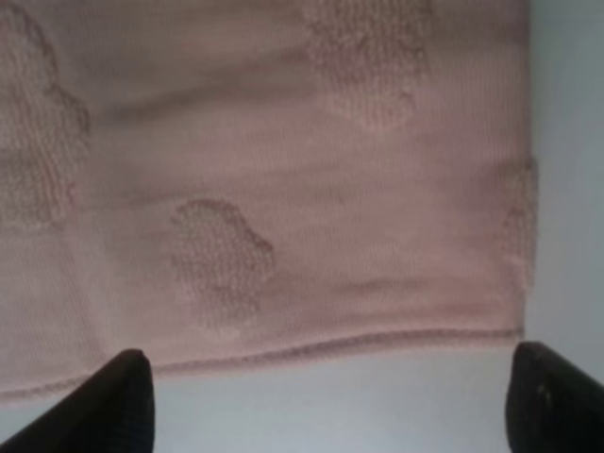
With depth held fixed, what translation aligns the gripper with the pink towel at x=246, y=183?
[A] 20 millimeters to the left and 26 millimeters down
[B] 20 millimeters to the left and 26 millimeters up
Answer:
B
